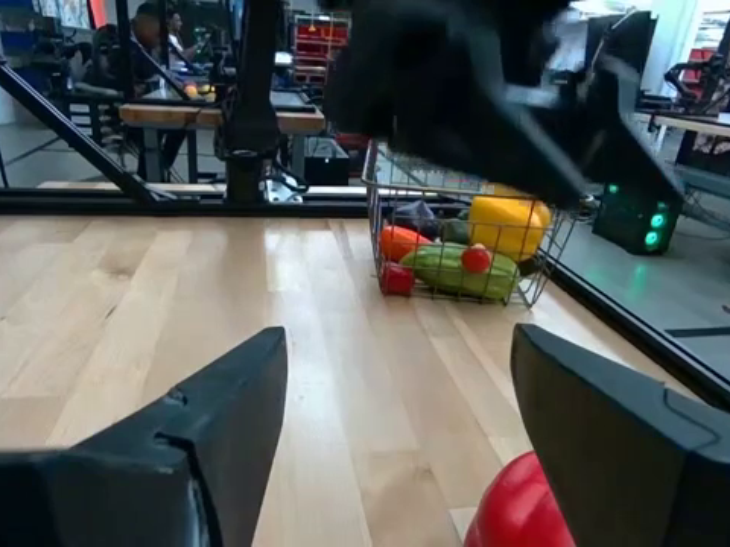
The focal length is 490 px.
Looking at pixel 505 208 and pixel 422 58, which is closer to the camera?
pixel 422 58

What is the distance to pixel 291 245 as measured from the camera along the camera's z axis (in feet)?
2.150

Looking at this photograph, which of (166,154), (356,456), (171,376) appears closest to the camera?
(356,456)

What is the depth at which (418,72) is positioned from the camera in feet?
0.659

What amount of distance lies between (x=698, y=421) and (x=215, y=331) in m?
0.414

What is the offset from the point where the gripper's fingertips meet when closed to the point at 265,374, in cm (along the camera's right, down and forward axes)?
(-2.4, -0.1, -2.1)

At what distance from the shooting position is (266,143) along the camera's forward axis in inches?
26.97

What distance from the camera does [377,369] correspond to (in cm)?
40.1

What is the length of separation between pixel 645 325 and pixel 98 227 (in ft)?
2.224

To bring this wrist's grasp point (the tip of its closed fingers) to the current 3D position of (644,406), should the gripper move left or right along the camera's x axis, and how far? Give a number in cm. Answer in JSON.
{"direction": "right", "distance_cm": 3.3}

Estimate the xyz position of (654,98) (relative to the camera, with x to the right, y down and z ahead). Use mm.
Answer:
(2070, -1258, 3600)

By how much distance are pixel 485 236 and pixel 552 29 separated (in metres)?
0.292

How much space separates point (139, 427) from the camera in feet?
0.210

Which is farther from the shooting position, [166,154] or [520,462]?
[166,154]

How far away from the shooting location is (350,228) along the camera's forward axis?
733 mm

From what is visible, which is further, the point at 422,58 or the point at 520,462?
the point at 520,462

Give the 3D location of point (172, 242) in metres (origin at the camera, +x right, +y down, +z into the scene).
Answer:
(-0.252, -0.041, 0.637)

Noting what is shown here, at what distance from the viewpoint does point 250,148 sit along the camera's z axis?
68.4 cm

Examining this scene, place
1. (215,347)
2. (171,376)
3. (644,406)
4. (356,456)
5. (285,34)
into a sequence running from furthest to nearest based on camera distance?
(285,34)
(215,347)
(171,376)
(356,456)
(644,406)

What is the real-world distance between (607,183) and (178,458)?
0.856ft

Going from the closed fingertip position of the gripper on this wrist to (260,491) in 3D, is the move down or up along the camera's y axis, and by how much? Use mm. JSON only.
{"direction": "down", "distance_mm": 21}

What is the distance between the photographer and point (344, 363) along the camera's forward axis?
407 millimetres

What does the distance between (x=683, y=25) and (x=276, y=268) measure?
4459 millimetres

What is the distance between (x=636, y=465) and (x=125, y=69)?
248.0cm

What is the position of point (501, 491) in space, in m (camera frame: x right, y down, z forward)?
(0.061, 0.098, 0.223)

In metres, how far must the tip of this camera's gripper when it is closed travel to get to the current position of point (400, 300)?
0.416

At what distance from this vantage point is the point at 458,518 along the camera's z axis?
27.3 centimetres
